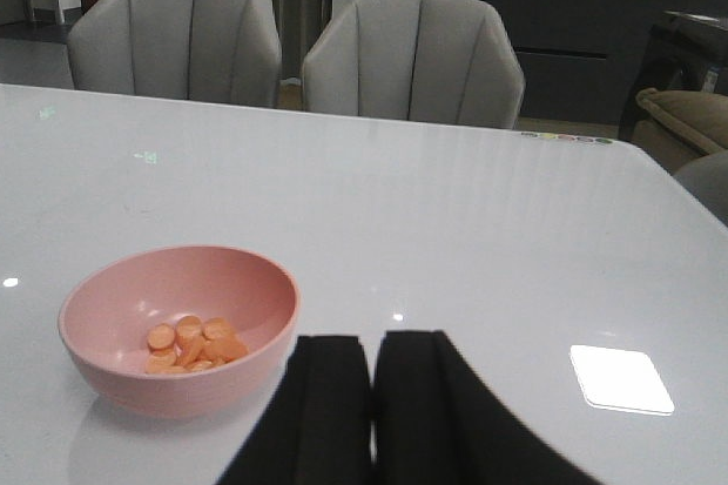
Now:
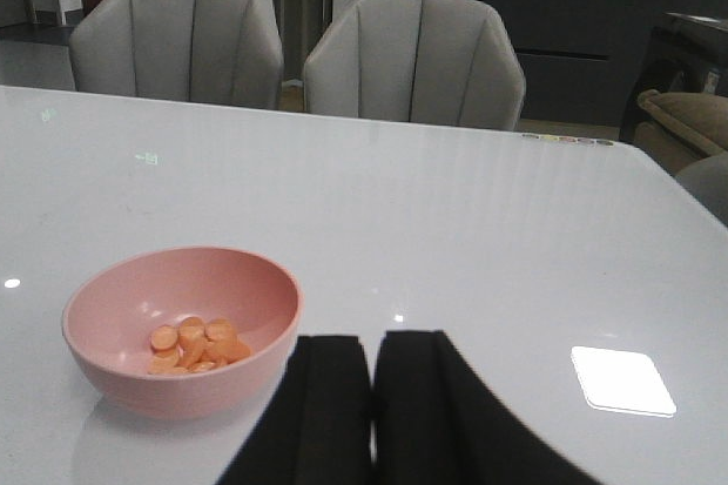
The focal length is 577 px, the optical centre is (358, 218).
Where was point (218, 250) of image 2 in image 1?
[216, 249]
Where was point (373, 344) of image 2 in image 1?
[373, 344]
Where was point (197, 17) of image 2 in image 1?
[196, 15]
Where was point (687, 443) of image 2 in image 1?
[686, 442]
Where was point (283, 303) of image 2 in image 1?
[281, 302]
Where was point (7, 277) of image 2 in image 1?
[6, 276]
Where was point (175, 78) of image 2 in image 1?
[173, 76]
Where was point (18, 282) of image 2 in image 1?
[16, 281]
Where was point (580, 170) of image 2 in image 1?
[579, 169]
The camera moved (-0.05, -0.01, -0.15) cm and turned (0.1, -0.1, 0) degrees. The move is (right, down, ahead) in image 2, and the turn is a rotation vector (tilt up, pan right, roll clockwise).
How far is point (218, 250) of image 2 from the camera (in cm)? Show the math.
Match in image 1: (216, 249)
Lens distortion: small
With the camera's turn undone = (216, 249) rotated by (-0.1, 0.1, 0) degrees = (217, 250)
Parallax in x = 217 - 218 = -1 px, too small to triangulate
Depth ≈ 40.0 cm
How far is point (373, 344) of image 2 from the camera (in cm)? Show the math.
Match in image 1: (373, 344)
Lens distortion: small
With the camera's turn undone = (373, 344) rotated by (-0.1, 0.1, 0) degrees = (374, 345)
Parallax in x = 374 - 373 = 1 px, too small to triangulate
Depth ≈ 41.5 cm
